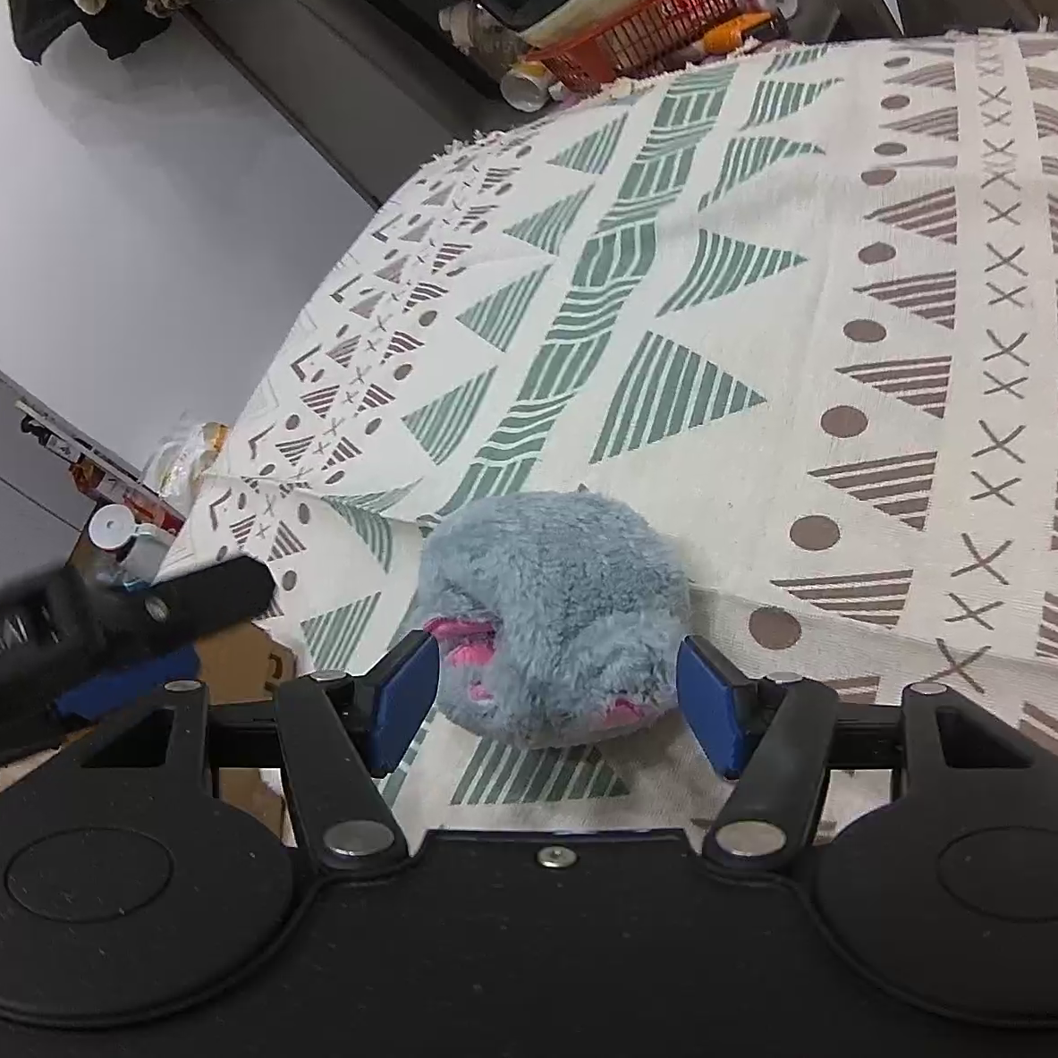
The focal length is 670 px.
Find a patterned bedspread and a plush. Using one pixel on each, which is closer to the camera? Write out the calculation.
Patterned bedspread: at (867, 313), depth ≈ 25.4 cm
Plush: at (554, 604), depth ≈ 18.7 cm
Comparison: 18.7 < 25.4
Closer: plush
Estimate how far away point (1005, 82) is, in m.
0.262
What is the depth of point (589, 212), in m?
0.426
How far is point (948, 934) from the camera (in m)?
0.038
